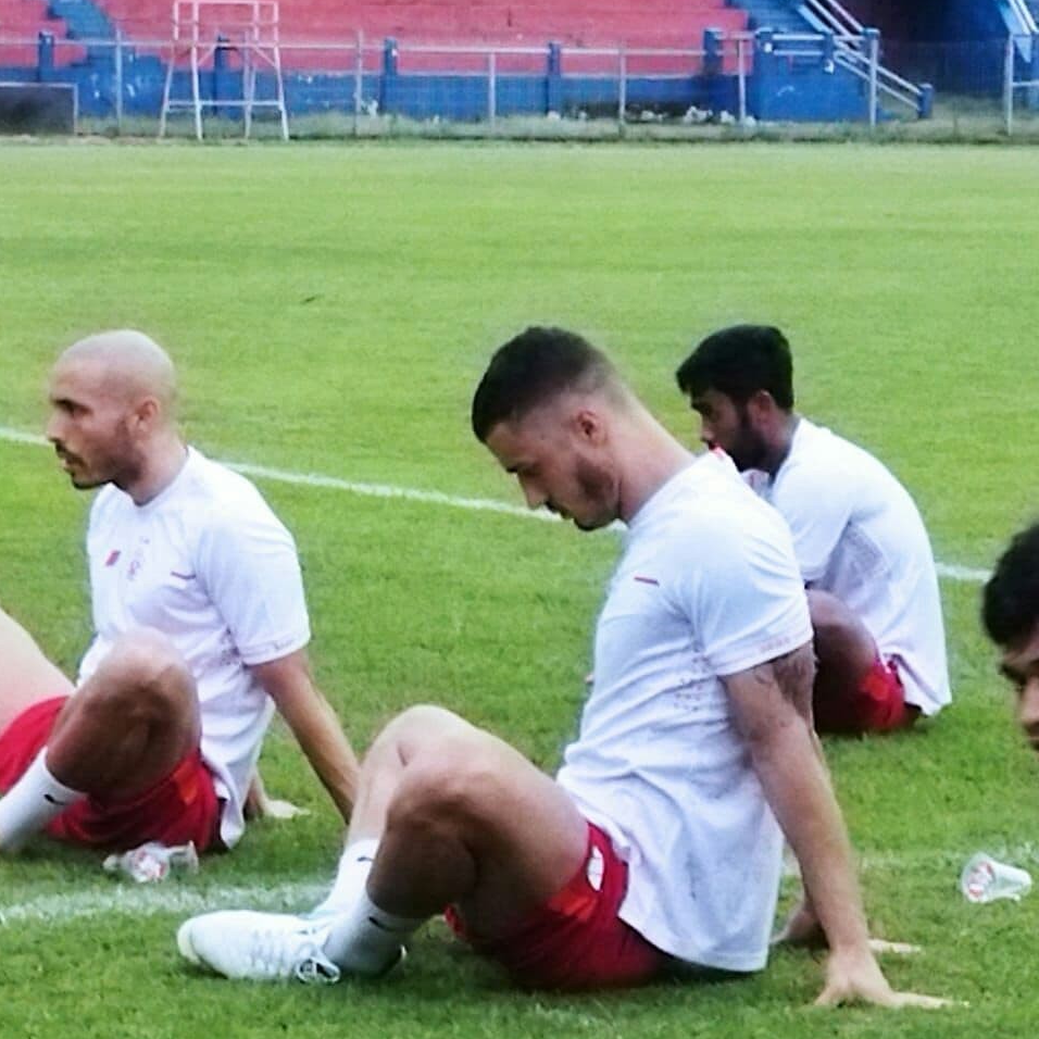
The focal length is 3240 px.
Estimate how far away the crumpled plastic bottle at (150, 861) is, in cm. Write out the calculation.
Opposite edges: (105, 873), (194, 846)
Actual size ≈ 17.2 cm
Apparent size = sqrt((194 - 105)^2 + (873 - 846)^2) = 93 px
Depth = focal length * actual size / apparent size = 3240 * 17.2 / 93 = 599.2 cm
